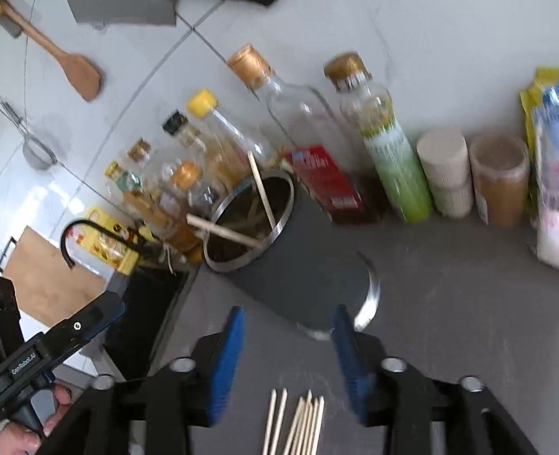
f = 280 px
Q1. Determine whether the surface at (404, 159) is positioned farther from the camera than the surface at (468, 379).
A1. yes

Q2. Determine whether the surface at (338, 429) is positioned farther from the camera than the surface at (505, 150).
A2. yes

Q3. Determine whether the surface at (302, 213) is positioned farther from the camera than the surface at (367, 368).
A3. yes

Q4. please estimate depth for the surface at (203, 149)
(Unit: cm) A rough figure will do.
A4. Looks like 33 cm.

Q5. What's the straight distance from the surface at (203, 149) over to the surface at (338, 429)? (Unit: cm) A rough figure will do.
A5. About 36 cm apart.

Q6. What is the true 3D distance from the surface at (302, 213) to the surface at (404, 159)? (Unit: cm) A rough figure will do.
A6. Somewhere around 12 cm.

